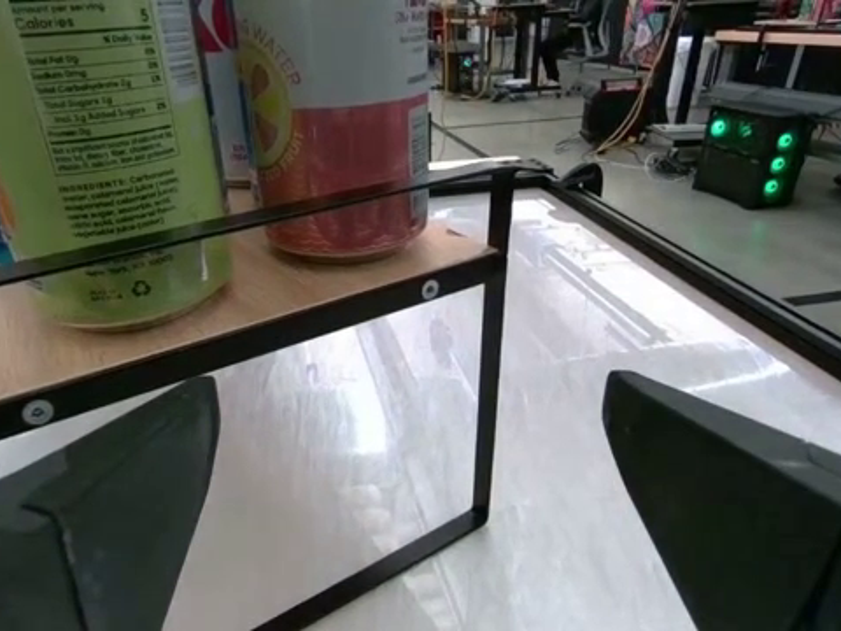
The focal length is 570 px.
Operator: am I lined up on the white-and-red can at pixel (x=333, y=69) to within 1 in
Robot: No.
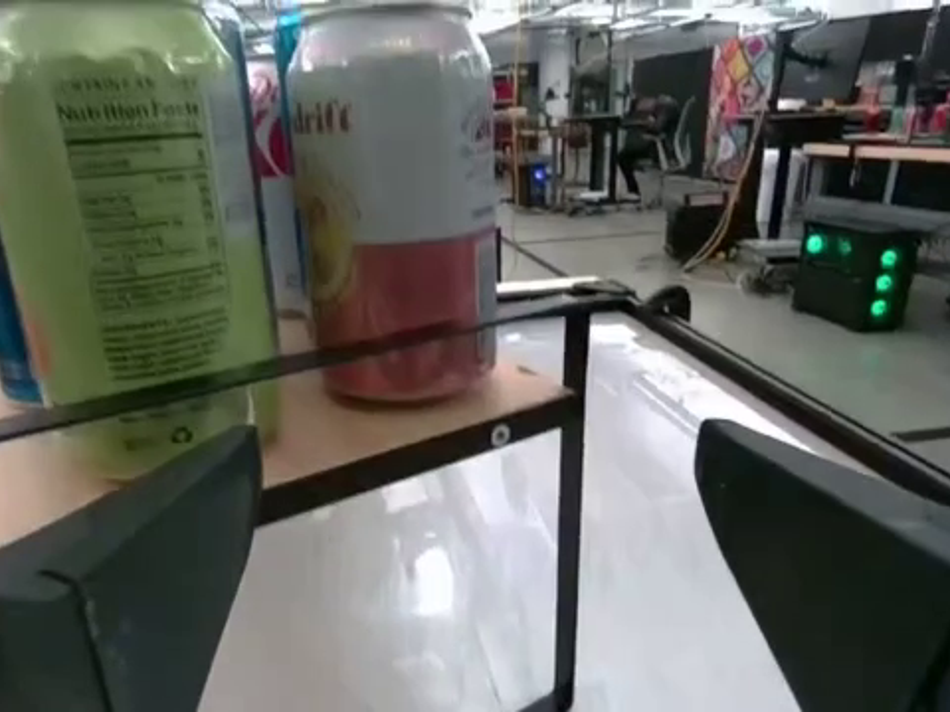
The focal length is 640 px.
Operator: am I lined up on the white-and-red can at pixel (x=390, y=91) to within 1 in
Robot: No.
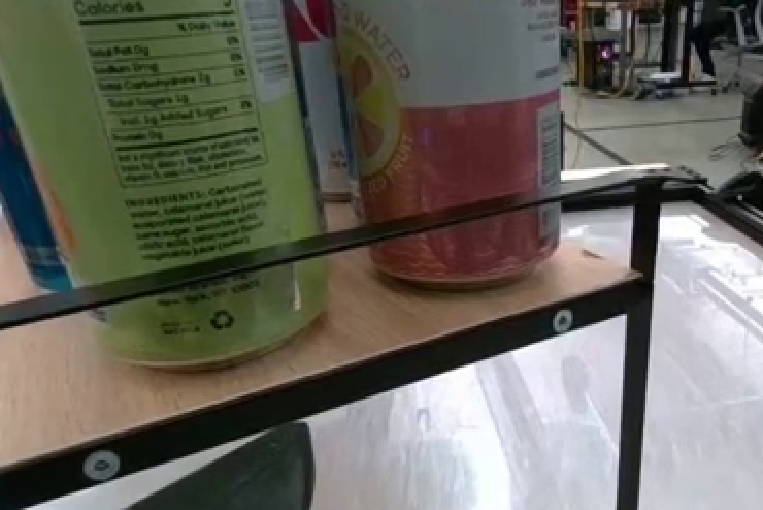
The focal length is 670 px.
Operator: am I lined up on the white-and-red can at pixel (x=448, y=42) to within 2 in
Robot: No.
